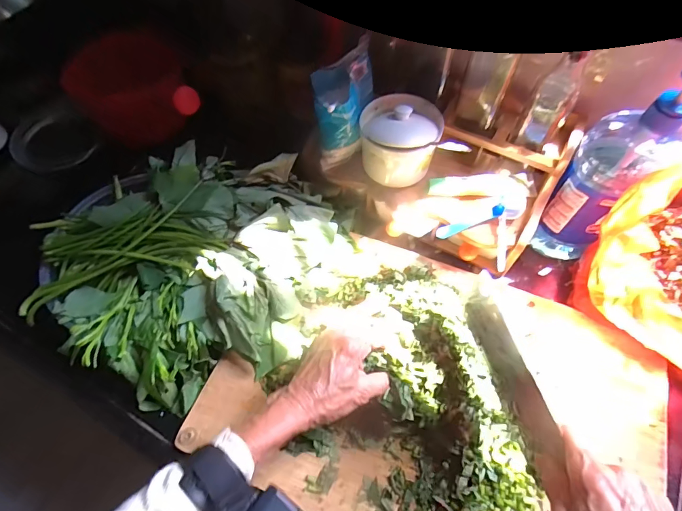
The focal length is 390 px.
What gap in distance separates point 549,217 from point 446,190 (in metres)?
0.140

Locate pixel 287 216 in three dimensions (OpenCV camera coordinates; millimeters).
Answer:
(-64, -46, 465)

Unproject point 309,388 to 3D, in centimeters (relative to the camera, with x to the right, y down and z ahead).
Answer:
(-2.7, 11.7, 34.4)

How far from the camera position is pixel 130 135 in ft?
2.191

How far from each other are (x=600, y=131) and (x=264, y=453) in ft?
1.561

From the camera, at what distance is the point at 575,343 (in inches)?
18.86

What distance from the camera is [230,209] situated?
0.465 meters

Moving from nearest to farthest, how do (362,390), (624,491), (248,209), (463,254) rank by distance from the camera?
(624,491)
(362,390)
(248,209)
(463,254)

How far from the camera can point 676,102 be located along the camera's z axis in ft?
1.213

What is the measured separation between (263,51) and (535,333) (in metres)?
0.549

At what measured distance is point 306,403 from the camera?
337mm

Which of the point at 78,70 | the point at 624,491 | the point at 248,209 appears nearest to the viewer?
the point at 624,491

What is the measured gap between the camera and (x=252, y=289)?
46.3cm

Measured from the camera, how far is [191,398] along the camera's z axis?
0.455 m

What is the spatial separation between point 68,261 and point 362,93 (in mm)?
417

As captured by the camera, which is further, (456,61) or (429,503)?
(456,61)

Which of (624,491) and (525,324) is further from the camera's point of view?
(525,324)

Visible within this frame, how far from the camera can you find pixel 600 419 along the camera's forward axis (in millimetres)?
433

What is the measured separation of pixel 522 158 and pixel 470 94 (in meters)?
0.110

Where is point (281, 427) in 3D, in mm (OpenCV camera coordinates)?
(-49, 143, 324)

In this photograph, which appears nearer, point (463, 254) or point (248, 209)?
point (248, 209)

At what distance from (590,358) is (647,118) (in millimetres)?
277

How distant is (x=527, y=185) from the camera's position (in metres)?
0.512
